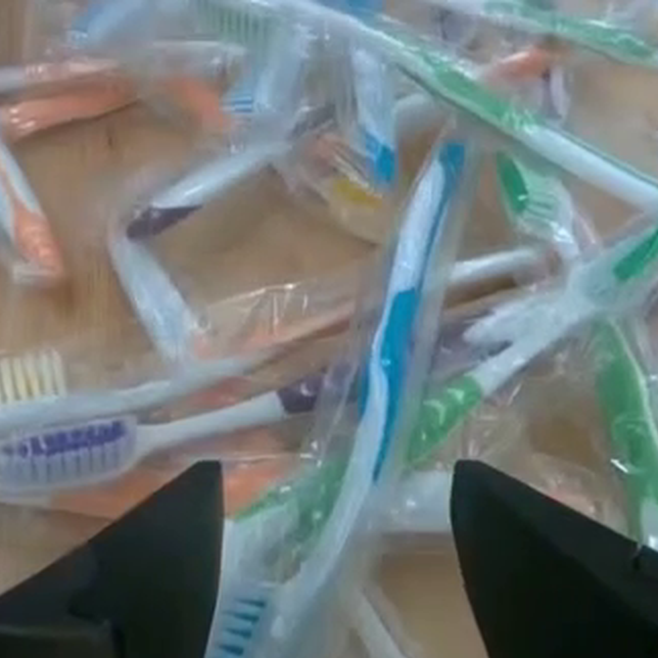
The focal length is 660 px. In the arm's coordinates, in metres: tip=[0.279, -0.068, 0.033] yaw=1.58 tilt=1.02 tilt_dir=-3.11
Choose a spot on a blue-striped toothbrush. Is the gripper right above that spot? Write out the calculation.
Blue-striped toothbrush: at (377, 389)
Going straight down, the gripper lands at: (346, 553)
Offset right in the picture ≈ 0.007 m
Offset up in the picture ≈ 0.032 m
Picture right, in the arm's axes = (cos(yaw), sin(yaw)) = (cos(1.58), sin(1.58)) = (-0.009, 1.000)
Picture up, in the arm's axes = (-sin(yaw), cos(yaw)) = (-1.000, -0.009)
Move = offset right × picture right + offset up × picture up = 0.007 × (-0.009, 1.000) + 0.032 × (-1.000, -0.009) = (-0.032, 0.007) m
New position = tip + move = (0.279, -0.068) + (-0.032, 0.007) = (0.247, -0.061) m
Distance to move = √((-0.032)² + 0.007²) = 0.033 m
Lined up (within 0.02 m)? 0.033 ≥ 0.02, so no
